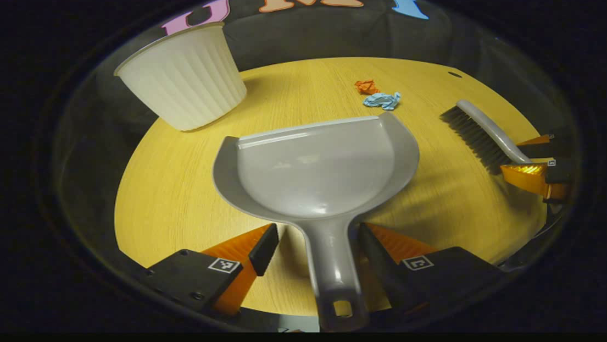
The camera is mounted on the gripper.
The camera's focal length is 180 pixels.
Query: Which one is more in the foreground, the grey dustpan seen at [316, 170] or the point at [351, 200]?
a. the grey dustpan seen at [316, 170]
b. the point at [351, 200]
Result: b
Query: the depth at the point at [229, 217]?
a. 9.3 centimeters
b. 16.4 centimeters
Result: b
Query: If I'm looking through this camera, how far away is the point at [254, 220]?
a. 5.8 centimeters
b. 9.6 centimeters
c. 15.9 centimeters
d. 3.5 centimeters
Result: c
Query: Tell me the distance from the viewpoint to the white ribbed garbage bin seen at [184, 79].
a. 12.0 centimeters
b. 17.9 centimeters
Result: b
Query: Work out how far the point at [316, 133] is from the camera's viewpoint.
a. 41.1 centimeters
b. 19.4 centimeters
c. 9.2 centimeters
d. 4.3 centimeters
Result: b
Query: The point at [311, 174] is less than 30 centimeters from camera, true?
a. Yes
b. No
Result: a
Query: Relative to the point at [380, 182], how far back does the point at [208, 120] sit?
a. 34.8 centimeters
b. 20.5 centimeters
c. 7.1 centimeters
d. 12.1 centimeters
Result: d
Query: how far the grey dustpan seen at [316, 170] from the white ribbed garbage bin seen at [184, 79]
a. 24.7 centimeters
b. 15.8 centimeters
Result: a
